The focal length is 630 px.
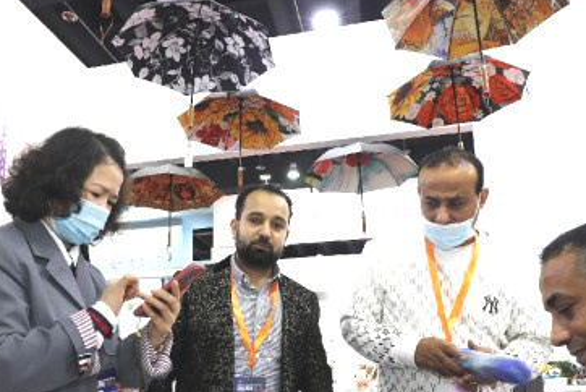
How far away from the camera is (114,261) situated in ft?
30.9

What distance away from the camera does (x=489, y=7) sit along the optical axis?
4614 millimetres

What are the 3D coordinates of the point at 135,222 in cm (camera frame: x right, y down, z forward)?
(-249, 42, 971)

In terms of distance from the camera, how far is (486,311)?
2.37m

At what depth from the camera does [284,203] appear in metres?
2.68

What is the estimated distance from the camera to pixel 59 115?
7.45 m

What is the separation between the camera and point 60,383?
4.67 ft

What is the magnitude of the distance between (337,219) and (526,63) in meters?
3.07

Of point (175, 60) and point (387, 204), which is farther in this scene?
point (387, 204)

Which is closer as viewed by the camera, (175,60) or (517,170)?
(175,60)

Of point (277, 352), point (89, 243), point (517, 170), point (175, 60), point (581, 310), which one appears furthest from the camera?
point (517, 170)

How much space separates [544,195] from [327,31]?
3.13 metres

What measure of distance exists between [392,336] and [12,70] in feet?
18.5

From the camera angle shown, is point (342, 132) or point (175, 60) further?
point (342, 132)

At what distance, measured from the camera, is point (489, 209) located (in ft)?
23.1

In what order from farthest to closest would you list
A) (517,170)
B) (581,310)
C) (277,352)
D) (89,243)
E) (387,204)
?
(387,204)
(517,170)
(277,352)
(89,243)
(581,310)

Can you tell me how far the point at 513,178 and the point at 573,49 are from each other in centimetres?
157

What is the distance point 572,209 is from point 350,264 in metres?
2.56

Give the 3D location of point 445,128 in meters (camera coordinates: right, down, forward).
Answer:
(1.77, -0.78, 7.82)

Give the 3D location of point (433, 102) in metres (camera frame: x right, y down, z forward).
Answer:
(1.19, -0.80, 5.75)

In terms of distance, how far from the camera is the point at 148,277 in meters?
8.88

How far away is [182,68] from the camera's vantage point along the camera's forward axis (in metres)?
5.10

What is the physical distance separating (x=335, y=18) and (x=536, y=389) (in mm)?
5358
